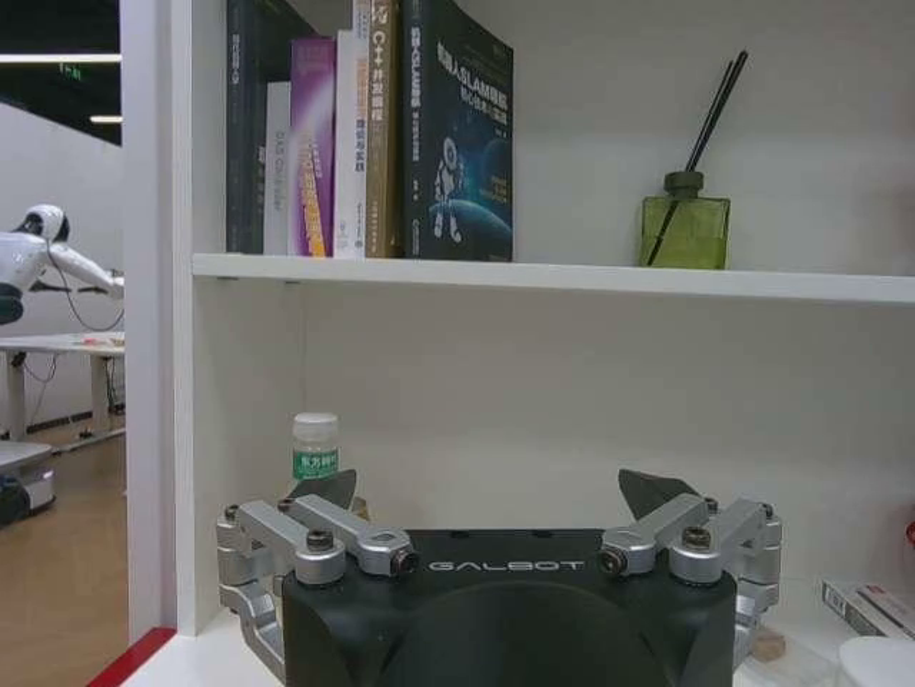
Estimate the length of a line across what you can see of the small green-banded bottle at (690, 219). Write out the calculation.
True span ~ 8.8 cm
Edge pixels: (642, 217), (727, 222)
Span in the image = sqrt((727 - 642)**2 + (222 - 217)**2) = 85 px
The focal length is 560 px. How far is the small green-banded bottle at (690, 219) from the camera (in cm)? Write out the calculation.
Depth = focal length * true span / span in the image = 560 * 8.8 / 85 = 58.0 cm
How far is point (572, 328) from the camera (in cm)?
66.8
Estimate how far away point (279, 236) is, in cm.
53.8
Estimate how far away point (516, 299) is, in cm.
67.3
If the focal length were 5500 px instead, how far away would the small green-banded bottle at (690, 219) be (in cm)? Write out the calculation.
Depth = focal length * true span / span in the image = 5500 * 8.8 / 85 = 569.4 cm
